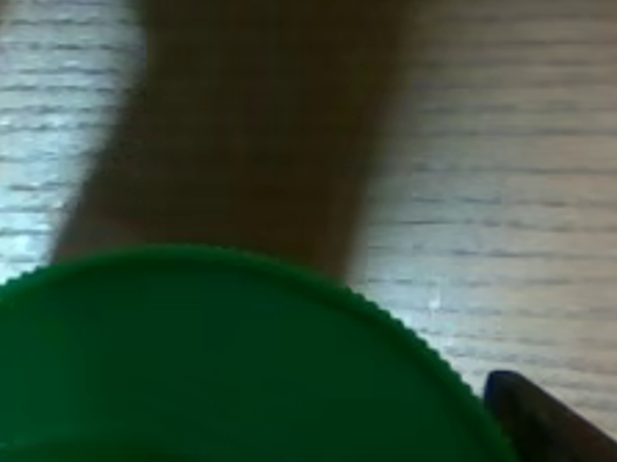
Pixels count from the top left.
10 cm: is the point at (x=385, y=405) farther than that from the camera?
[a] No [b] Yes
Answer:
[a] No
